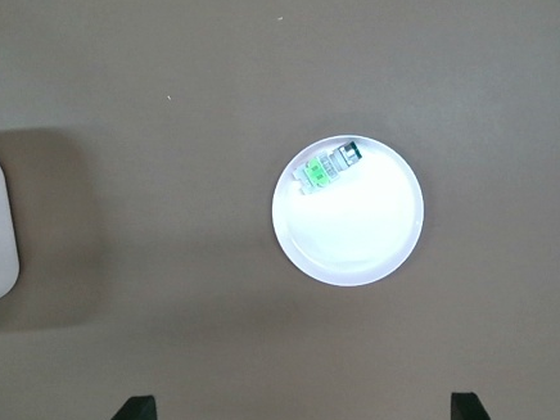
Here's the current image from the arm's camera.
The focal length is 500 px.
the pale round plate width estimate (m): 0.184
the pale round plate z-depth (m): 0.621
